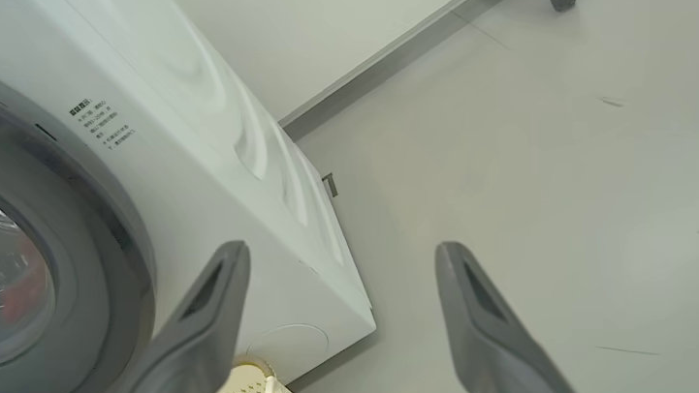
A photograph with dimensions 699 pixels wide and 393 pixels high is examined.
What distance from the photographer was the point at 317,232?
68.7 cm

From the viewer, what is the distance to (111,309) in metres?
0.446

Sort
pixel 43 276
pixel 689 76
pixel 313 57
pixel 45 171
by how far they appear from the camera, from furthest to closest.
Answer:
1. pixel 313 57
2. pixel 689 76
3. pixel 43 276
4. pixel 45 171

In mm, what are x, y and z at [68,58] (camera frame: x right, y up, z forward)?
(-217, 107, 362)

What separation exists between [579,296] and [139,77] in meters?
0.516

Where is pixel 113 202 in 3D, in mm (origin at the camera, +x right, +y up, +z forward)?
(-203, -5, 395)

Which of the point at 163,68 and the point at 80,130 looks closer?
the point at 80,130

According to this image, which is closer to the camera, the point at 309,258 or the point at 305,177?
the point at 309,258

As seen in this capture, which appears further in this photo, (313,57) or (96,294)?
(313,57)

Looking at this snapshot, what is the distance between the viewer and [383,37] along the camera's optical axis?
105.7 centimetres

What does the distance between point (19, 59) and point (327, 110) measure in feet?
2.970

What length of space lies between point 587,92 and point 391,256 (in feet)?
1.301

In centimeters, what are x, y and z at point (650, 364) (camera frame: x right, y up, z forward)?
(29.2, -16.3, 45.2)

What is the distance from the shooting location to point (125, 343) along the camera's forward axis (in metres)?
0.460

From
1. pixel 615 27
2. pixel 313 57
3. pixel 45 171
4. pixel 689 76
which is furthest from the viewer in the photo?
pixel 313 57

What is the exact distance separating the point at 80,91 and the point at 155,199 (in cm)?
11.2

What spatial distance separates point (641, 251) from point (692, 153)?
15.4 cm

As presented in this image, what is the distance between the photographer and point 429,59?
1123 mm

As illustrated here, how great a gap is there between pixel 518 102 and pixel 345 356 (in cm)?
52.2

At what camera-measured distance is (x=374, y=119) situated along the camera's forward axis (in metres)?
1.078

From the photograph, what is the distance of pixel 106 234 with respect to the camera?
396 mm

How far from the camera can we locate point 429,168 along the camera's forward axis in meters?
0.851

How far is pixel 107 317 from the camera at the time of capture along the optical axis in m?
0.452
